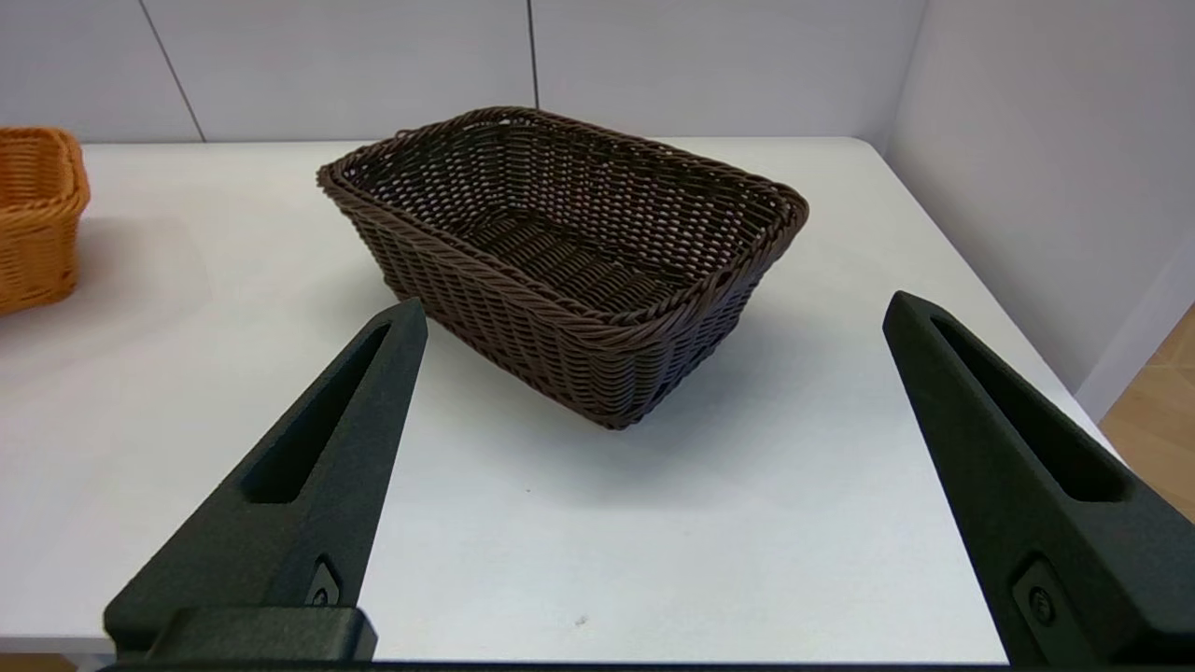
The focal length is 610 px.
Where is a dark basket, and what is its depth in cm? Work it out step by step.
Location: (569, 253)
Edge pixels: (463, 341), (607, 129)
Size in the image = √((607 - 463)² + (341 - 129)²) = 256 px
Actual size ≈ 19.4 cm
Depth = focal length · actual size / size in the image = 610 · 19.4 / 256 = 46.2 cm
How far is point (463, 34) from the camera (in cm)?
63.8
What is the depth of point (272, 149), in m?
0.716
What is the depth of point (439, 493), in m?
0.327
